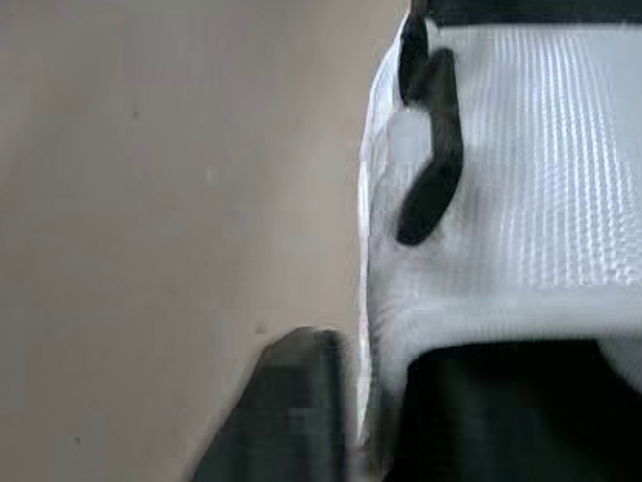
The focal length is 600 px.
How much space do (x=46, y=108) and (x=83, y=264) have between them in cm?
5.8

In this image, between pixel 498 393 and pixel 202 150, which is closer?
pixel 498 393

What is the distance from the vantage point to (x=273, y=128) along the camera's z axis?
17.3cm

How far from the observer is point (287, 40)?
0.20 m

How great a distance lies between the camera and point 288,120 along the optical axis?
175 millimetres

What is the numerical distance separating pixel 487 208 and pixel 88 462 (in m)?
0.09

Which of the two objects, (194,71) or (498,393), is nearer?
(498,393)

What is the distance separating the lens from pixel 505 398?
0.06 meters

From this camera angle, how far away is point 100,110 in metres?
0.18

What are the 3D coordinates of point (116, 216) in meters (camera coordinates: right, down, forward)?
(-0.051, -0.006, 0.152)

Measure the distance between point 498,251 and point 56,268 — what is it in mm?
108

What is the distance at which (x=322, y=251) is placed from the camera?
147mm

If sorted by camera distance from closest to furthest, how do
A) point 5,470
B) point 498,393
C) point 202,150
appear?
1. point 498,393
2. point 5,470
3. point 202,150

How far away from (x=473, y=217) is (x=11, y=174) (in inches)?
5.13

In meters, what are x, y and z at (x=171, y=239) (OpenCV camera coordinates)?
(-0.036, 0.000, 0.148)

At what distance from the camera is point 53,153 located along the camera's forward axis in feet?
0.54

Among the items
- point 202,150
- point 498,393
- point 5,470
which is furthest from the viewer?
point 202,150

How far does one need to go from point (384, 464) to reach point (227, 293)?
0.250 ft

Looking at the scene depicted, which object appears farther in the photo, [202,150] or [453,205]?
[202,150]

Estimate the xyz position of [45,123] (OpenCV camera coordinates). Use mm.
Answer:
(-77, -32, 172)

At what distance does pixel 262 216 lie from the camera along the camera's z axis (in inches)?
6.04

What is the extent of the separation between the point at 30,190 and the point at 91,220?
0.068ft

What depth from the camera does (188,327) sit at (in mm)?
134
